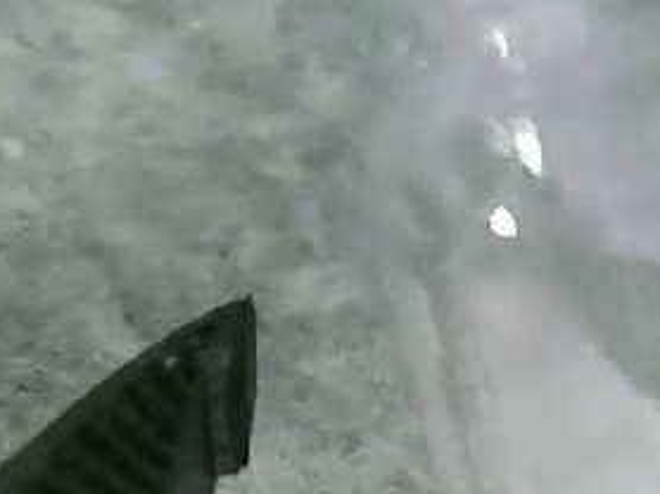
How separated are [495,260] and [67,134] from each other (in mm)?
61

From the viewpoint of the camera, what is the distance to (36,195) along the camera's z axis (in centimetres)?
15.1

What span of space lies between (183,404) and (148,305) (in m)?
0.04

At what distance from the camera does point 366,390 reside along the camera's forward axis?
0.16m

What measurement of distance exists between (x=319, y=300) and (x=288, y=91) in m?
0.03

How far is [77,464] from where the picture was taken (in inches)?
4.16

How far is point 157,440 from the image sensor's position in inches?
4.41

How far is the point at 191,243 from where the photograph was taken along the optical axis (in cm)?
15.2

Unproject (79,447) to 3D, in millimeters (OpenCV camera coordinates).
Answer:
(-24, 20, 108)

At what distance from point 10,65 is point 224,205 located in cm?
3.4

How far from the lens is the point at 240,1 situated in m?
0.14

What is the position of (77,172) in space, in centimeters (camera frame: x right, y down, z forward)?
(-3.5, -1.0, 14.9)

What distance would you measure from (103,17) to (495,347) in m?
0.07

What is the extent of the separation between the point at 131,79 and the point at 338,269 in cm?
3.9

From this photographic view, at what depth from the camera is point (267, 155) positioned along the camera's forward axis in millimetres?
145

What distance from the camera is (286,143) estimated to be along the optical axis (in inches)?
5.68

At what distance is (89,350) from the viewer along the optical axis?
0.533 feet

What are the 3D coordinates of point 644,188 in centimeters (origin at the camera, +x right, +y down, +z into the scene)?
(4.3, -0.8, 14.4)
